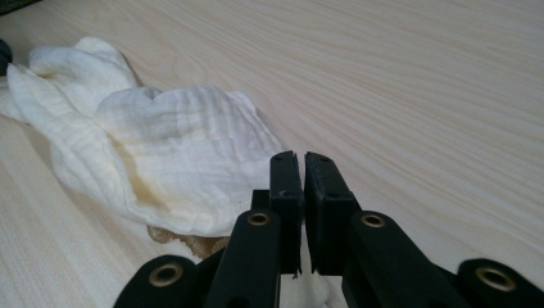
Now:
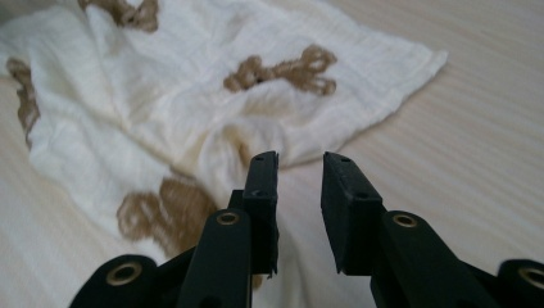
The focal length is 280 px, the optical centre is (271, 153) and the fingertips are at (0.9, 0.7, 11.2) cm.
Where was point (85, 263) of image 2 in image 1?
[121, 265]
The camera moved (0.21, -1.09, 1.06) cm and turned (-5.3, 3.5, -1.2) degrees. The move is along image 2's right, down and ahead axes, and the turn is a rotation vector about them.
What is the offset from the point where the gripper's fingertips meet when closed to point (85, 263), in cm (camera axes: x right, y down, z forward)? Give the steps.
Match in image 1: (121, 265)
Lens distortion: small
Without the rotation = (121, 265) rotated by (5.3, -3.5, 1.2) degrees = (101, 236)
Disparity in y = 236 - 263 = -27 px
Pixels from centre = 236 - 153 = 83 px
Depth = (focal length × move down - pixels from centre × move ahead) / disparity = (280 × (-1.09) - 83 × 1.06) / (-27) = (-305.2 - 87.98) / (-27) = -393.18 / (-27) = 14.6 cm
Right of the camera = (x - centre x) × depth / focal length = (85 - 271) × 14.6 / 280 = -9.7 cm
Down from the camera = (y - centre y) × depth / focal length = (263 - 153) × 14.6 / 280 = 5.7 cm
From the fingertips = (right, down, depth) - fingertips = (-9.7, 5.7, 14.6) - (0.9, 0.7, 11.2) = (-10.6, 5.0, 3.4) cm
Between the fingers? no
